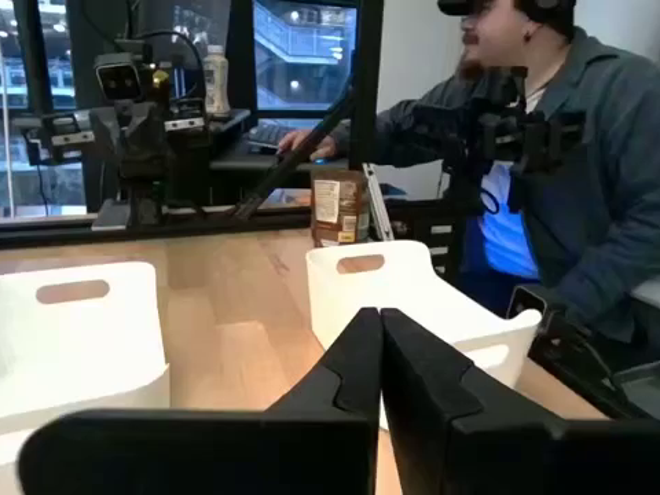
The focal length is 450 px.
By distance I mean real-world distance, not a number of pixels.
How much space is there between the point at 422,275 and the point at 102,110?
1.326 feet

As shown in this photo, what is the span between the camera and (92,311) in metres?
0.409

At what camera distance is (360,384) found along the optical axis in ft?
0.221

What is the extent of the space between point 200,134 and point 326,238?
0.245 m

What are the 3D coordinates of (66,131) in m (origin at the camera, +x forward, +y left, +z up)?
(0.508, 0.303, 0.134)

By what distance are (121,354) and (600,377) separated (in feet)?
1.403

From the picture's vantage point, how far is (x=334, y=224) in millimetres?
680

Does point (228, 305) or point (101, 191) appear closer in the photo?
point (228, 305)

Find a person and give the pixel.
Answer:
[571,165]

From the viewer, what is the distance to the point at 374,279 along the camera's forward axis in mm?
495

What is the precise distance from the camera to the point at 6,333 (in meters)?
0.375

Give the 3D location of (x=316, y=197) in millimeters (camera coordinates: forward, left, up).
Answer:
(683, 20, 77)

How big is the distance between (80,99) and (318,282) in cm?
97.5

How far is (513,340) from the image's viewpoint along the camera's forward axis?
33.3cm

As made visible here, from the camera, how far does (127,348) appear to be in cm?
40.2

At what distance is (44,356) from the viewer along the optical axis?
0.387 m

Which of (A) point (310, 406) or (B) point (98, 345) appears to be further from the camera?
(B) point (98, 345)

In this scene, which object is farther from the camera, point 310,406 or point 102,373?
point 102,373
